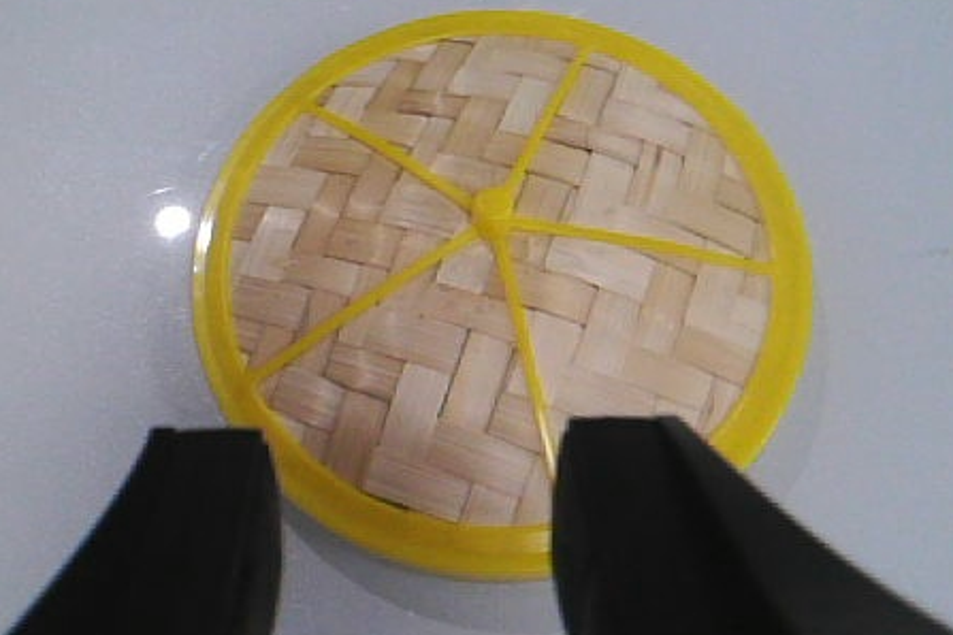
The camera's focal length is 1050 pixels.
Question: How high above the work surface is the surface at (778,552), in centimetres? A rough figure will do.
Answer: 27 centimeters

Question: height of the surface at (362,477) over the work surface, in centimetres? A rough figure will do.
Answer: 2 centimeters

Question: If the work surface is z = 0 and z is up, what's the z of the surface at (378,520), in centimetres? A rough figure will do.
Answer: 2 centimeters

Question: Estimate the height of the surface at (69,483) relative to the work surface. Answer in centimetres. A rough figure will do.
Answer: 0 centimeters

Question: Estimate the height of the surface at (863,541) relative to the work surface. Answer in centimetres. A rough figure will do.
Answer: 0 centimeters

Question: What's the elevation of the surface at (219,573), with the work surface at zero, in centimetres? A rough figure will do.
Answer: 27 centimeters

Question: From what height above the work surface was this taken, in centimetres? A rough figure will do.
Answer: 36 centimeters

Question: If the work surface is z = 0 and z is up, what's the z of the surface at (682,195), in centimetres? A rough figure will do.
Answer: 3 centimeters

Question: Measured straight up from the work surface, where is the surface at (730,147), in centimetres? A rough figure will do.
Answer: 2 centimeters

